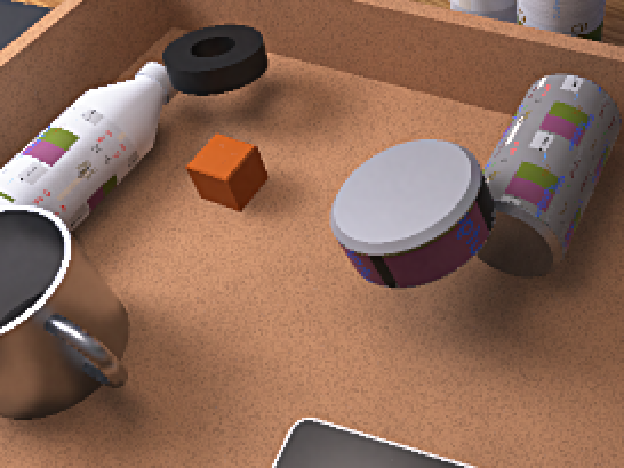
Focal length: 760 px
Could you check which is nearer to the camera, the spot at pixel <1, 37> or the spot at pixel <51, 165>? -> The spot at pixel <1, 37> and the spot at pixel <51, 165> differ in depth, and the closer of them is the spot at pixel <51, 165>.
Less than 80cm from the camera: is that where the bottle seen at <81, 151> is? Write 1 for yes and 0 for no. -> 1
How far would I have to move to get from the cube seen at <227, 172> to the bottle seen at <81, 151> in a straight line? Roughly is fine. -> The distance separating the cube seen at <227, 172> and the bottle seen at <81, 151> is roughly 10cm.
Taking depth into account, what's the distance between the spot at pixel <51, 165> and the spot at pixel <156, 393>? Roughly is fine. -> The distance of the spot at pixel <51, 165> from the spot at pixel <156, 393> is about 16cm.
